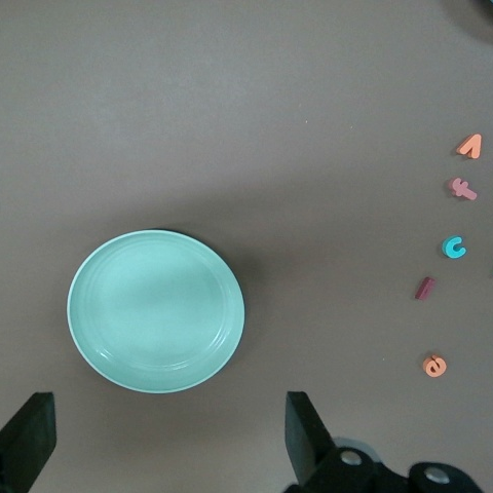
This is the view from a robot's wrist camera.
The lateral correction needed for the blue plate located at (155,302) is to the left.
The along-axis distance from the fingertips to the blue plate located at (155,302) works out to 12 in.
